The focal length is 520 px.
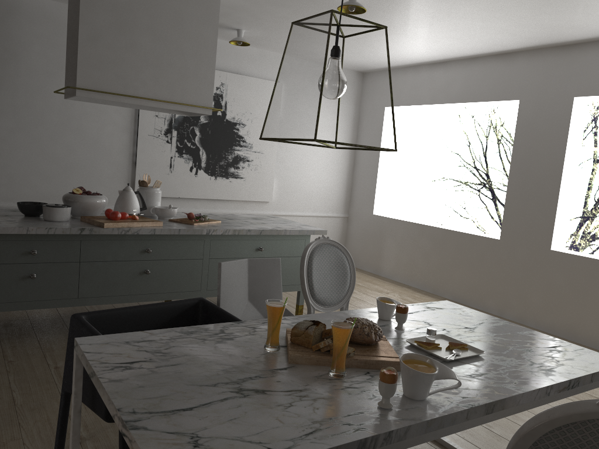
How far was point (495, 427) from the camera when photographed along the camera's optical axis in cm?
258

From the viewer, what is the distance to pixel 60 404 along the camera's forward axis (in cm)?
195

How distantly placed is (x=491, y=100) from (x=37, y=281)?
4.07 metres

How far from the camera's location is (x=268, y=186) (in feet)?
19.0

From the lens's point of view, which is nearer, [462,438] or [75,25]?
[462,438]

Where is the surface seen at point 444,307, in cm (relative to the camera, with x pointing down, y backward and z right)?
(40, -250, 70)

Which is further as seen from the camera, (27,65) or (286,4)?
(27,65)

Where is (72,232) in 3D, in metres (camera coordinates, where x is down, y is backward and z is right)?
(0.05, -2.93, -1.29)

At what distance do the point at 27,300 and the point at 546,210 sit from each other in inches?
155

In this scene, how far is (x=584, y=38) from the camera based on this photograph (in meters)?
4.02

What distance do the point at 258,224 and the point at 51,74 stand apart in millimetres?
2329

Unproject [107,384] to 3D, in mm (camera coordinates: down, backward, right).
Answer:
(421, -1359, -502)

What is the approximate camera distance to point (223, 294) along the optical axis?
2.30 metres

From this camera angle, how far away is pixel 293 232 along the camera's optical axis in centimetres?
377

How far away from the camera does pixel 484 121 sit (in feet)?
17.7

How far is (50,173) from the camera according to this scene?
4.60 meters

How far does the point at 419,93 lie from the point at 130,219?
3.59m

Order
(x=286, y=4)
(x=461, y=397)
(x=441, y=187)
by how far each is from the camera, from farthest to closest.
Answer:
(x=441, y=187)
(x=286, y=4)
(x=461, y=397)

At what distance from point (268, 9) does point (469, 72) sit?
216 centimetres

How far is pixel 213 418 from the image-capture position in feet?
4.07

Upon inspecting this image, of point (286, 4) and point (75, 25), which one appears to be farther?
point (286, 4)

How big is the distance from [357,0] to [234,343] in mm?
2810

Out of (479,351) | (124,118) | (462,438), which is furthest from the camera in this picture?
(124,118)
